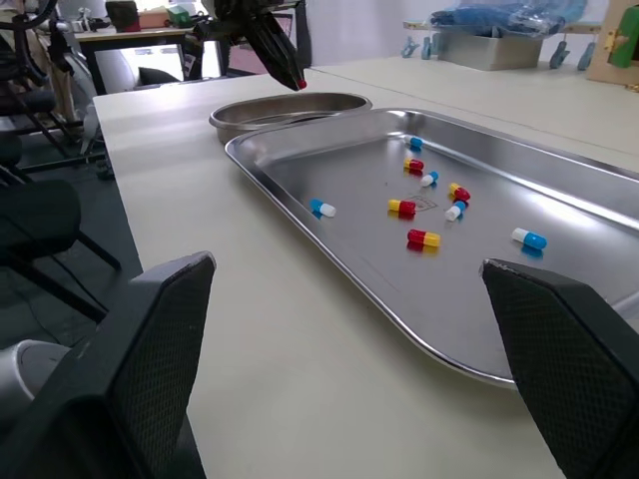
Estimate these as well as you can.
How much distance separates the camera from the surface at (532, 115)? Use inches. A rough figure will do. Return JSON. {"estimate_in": 18}
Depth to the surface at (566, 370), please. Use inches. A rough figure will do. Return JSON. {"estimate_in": 3}
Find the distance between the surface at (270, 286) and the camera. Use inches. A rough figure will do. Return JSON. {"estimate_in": 8}
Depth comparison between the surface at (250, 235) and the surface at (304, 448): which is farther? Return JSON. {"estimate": "surface at (250, 235)"}
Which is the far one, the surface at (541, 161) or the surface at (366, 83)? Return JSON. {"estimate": "surface at (366, 83)"}
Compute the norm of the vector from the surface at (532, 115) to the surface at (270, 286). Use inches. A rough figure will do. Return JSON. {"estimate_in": 16}
